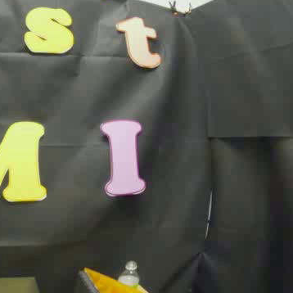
Prompt: Give me the range from the camera to point (82, 73). Roughly is fine. Spell it out.
Response: nine hundred seventy-five millimetres

Prompt: Which one is farther, camera-wise: point (49, 144) or point (209, 78)?
Response: point (209, 78)

Prompt: What's the distance from my viewpoint to point (42, 55)? Roughly is fine. Spell it out.
Response: eight hundred ninety-four millimetres

Prompt: Give me the depth of point (92, 237). Roughly is fine. Spell it out.
Response: eight hundred ninety millimetres

